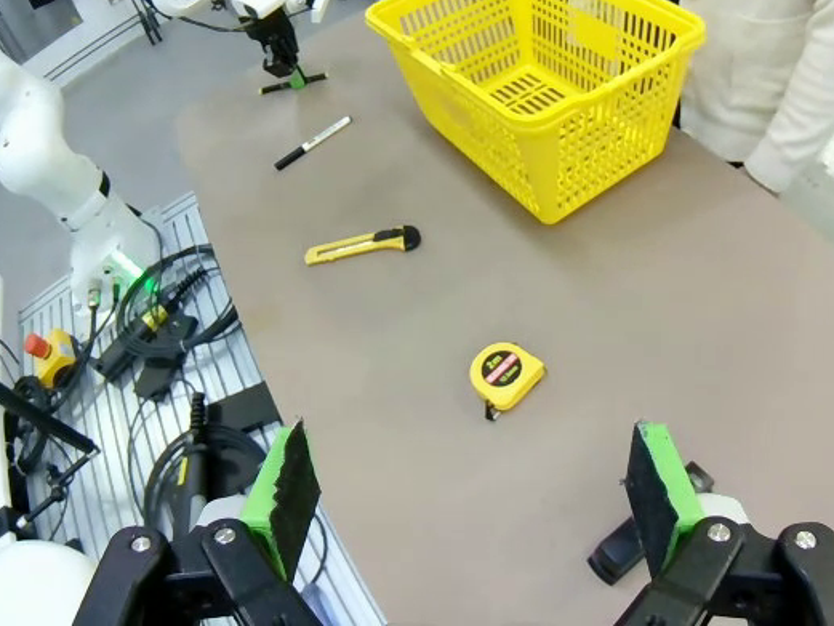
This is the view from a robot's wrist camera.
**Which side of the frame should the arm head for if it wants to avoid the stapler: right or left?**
left

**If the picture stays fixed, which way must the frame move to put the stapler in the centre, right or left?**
right

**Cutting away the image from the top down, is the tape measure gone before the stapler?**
yes

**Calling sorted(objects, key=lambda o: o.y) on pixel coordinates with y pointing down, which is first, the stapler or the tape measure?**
the tape measure

